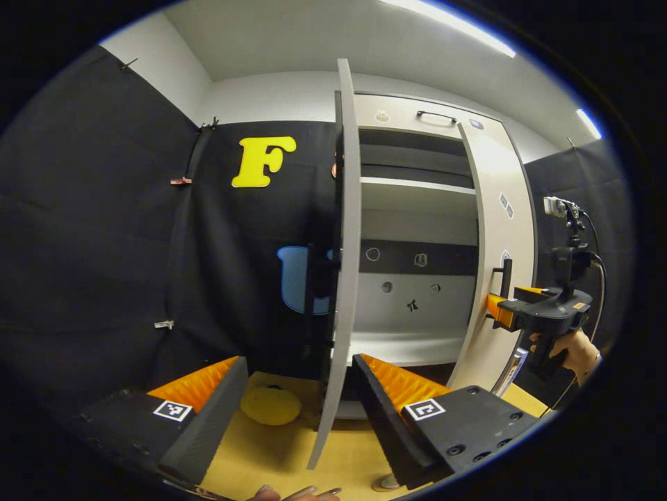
> Could you estimate how far the yellow disc at (271, 405) is from the camera?
a: 56 centimeters b: 102 centimeters
a
> Could you estimate how far the surface at (395, 346) is from the camera?
a: 13 centimeters b: 27 centimeters c: 55 centimeters d: 111 centimeters
c
> Could you estimate how far the surface at (188, 298) is from the camera?
a: 120 centimeters b: 85 centimeters
b
> Could you estimate how far the surface at (162, 238) is from the camera?
a: 74 centimeters b: 19 centimeters c: 37 centimeters d: 149 centimeters
a
> Could you estimate how far the surface at (449, 249) is from the camera?
a: 38 centimeters b: 20 centimeters c: 11 centimeters d: 72 centimeters
d
> Could you estimate how far the surface at (445, 153) is from the camera?
a: 26 centimeters b: 56 centimeters c: 12 centimeters
b
> The surface at (338, 367) or the surface at (263, 88), which one's closer?
a: the surface at (338, 367) b: the surface at (263, 88)
a
